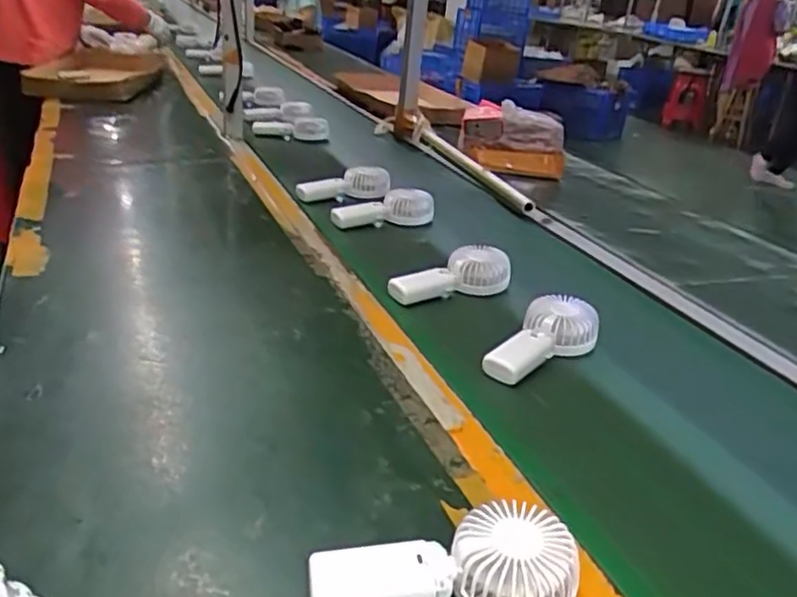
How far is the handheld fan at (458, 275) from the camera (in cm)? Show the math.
Opposite edges: (387, 284), (511, 270)
Physical size ≈ 17.5 cm
Size in pixels = √((511 - 387)² + (284 - 270)²) = 125 px
Focal length ≈ 670 px
Distance from the camera = focal length · physical size / size in pixels = 670 · 17.5 / 125 = 93.8 cm
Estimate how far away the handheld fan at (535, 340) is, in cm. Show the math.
Opposite edges: (481, 366), (599, 315)
Physical size ≈ 15.2 cm
Size in pixels = √((599 - 481)² + (366 - 315)²) = 129 px
Distance from the camera = focal length · physical size / size in pixels = 670 · 15.2 / 129 = 78.9 cm
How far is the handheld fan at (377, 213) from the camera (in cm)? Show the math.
Opposite edges: (330, 211), (434, 207)
Physical size ≈ 18.0 cm
Size in pixels = √((434 - 330)² + (211 - 207)²) = 104 px
Distance from the camera = focal length · physical size / size in pixels = 670 · 18.0 / 104 = 116.0 cm
